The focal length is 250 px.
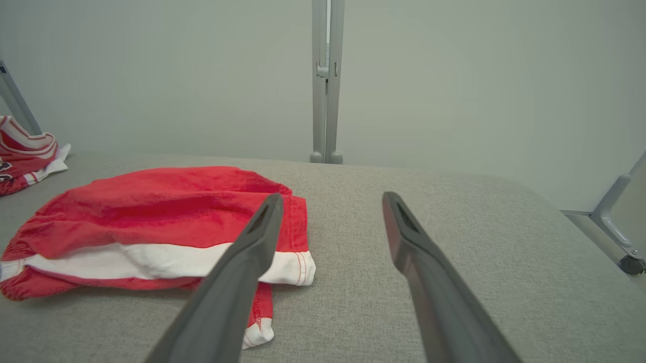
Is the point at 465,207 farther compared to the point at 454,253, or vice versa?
the point at 465,207

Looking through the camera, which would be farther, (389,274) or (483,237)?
(483,237)

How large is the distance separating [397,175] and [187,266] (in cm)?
33.6

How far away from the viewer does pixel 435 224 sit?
0.315m

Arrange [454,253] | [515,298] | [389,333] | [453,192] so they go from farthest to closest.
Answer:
[453,192] → [454,253] → [515,298] → [389,333]

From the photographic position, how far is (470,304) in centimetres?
6.0

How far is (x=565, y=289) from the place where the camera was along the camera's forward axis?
241 millimetres

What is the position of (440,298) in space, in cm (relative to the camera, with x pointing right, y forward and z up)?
(3.1, 6.3, -3.1)

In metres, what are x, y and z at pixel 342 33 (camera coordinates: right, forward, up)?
(0.049, 0.596, 0.354)

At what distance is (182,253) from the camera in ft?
0.660

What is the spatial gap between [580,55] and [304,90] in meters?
0.677

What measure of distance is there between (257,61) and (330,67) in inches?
7.42

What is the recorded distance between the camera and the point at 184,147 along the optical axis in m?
0.781

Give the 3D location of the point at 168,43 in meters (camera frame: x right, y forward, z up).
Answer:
(-0.396, 0.628, 0.352)

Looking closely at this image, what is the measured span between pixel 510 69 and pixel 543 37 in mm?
90

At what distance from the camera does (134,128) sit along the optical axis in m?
0.759

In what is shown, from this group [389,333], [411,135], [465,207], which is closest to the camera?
[389,333]

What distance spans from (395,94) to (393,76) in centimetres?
4.5

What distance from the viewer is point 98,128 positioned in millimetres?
765

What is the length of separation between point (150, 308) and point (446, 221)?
1.104 ft

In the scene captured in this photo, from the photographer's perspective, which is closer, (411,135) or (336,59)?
(336,59)

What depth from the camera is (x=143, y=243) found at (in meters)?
0.210

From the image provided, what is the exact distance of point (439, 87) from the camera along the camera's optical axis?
0.635 meters
